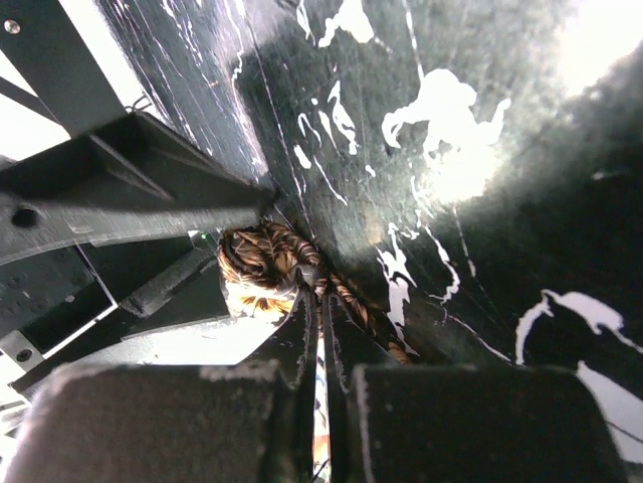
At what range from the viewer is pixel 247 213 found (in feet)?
0.40

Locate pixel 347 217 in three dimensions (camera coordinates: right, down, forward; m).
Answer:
(0.005, -0.007, 0.098)

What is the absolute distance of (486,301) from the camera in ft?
0.21

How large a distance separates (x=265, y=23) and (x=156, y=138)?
80mm

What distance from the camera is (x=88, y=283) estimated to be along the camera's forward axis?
0.17 meters

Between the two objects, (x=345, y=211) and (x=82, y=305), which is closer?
(x=345, y=211)

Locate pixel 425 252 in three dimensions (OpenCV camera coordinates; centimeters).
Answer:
(1.9, 0.1, 7.3)

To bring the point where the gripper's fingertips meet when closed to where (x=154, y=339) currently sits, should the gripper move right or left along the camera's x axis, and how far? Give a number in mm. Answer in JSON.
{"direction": "left", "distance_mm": 74}

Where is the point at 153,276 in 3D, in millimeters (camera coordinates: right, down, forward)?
(-84, 15, 191)

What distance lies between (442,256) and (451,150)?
0.02 metres

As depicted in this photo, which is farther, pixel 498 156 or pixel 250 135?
pixel 250 135

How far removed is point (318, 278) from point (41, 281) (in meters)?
0.11

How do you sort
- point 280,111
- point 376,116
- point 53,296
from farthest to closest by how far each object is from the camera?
point 53,296, point 280,111, point 376,116

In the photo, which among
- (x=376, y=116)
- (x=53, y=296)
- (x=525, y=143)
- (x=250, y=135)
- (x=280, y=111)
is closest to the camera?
(x=525, y=143)

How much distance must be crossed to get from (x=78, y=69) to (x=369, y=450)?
0.36 metres

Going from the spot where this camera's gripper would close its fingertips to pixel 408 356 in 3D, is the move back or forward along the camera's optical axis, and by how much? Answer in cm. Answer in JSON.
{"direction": "back", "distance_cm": 3.0}

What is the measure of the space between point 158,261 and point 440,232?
0.530 feet

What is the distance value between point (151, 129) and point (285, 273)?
7.0 cm

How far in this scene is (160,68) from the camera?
0.668 ft

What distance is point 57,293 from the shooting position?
0.16 meters

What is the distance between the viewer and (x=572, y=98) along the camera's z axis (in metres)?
0.03

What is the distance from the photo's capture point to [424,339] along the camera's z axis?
0.328 feet

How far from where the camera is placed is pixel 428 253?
0.07 m

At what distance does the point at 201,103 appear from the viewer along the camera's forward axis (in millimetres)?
167

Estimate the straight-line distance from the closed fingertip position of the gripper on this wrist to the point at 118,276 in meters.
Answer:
0.10

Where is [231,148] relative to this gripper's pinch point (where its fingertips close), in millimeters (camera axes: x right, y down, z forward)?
(-38, -61, 18)
